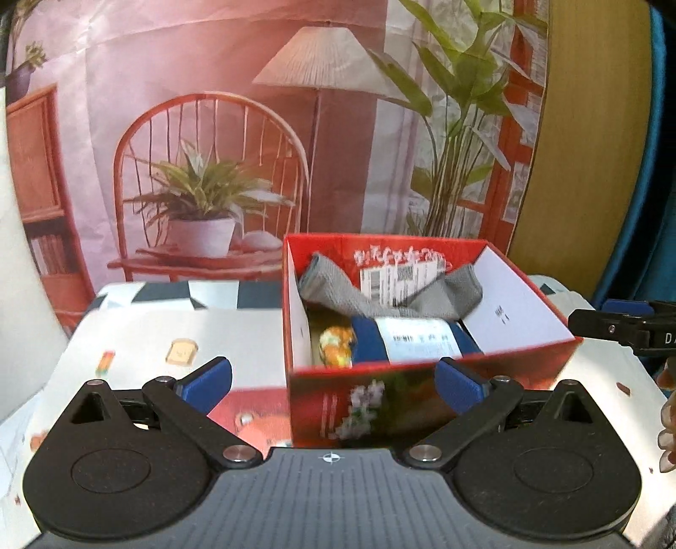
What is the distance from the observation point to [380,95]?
49.7cm

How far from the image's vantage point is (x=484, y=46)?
434 mm

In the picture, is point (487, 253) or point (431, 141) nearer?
point (487, 253)

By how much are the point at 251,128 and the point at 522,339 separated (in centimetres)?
54.4

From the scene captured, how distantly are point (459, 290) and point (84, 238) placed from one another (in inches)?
30.27

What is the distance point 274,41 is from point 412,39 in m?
0.250

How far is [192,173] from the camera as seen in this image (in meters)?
0.537

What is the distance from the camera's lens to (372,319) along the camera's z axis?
36.7cm

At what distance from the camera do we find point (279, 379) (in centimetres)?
35.8

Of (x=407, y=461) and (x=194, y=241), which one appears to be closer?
(x=407, y=461)

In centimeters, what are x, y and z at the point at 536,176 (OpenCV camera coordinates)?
(49.0, -25.0, 59.2)

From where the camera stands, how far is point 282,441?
0.288 meters

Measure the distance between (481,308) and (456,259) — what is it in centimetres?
8.3

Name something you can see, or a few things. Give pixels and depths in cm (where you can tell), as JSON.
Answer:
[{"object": "white label", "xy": [416, 342], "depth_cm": 33.4}, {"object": "orange-printed packet", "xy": [336, 344], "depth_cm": 36.9}, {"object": "grey mesh cloth", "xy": [338, 296]}, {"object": "tablecloth", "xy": [161, 338], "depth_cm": 39.5}, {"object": "red cardboard box", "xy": [524, 361], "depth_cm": 24.2}]

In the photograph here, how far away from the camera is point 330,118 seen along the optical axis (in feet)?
1.689

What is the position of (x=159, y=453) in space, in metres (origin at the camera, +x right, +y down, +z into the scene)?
(-0.036, 0.037, 0.053)

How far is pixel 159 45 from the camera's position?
0.381 metres

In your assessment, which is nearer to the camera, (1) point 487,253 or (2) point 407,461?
(2) point 407,461
